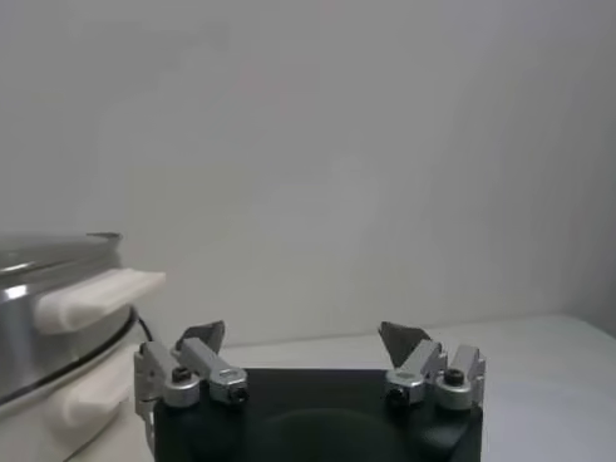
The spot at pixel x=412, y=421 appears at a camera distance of 5.3 inches.
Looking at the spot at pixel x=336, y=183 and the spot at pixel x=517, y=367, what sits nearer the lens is the spot at pixel x=517, y=367.
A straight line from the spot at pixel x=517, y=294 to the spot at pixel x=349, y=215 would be 11.2 inches long.
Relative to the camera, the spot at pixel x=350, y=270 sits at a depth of 24.7 inches.
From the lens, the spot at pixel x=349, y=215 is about 24.2 inches away.
